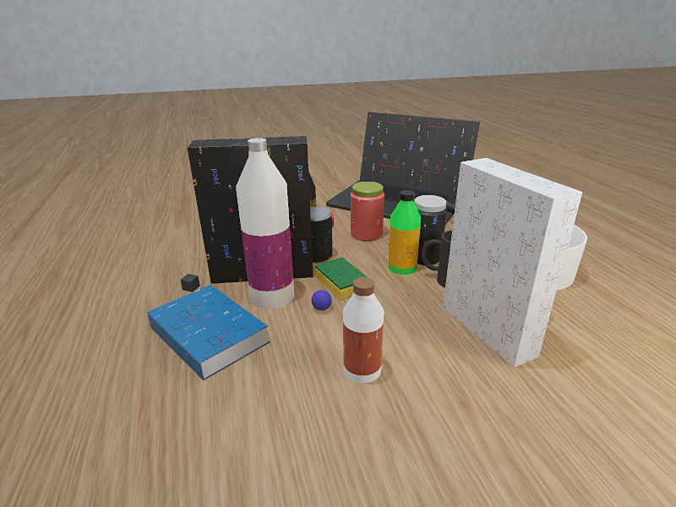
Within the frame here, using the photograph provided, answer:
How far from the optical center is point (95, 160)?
5.752 ft

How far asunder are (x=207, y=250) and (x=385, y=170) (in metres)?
0.728

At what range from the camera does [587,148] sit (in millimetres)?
1822

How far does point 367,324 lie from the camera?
24.29 inches

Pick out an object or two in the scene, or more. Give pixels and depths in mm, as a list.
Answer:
- jar (431, 225): 928 mm
- box (507, 255): 655 mm
- book (208, 330): 729 mm
- laptop (413, 157): 1372 mm

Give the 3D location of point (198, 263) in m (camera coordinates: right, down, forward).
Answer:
(-0.319, 0.022, 1.003)

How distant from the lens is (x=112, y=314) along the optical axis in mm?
831

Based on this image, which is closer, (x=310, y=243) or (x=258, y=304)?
(x=258, y=304)

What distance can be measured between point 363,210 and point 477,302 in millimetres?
396

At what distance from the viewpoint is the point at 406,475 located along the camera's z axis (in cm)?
53.3

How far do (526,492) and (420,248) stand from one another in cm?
53.4

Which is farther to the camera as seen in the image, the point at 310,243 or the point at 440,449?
the point at 310,243

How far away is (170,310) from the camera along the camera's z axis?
2.563 feet

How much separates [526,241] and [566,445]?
0.889 ft

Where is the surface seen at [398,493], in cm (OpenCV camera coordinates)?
(7.1, 28.0, 51.4)

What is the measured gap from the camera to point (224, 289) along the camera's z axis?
905 millimetres

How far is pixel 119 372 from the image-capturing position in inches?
27.38

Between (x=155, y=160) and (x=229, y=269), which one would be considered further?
(x=155, y=160)
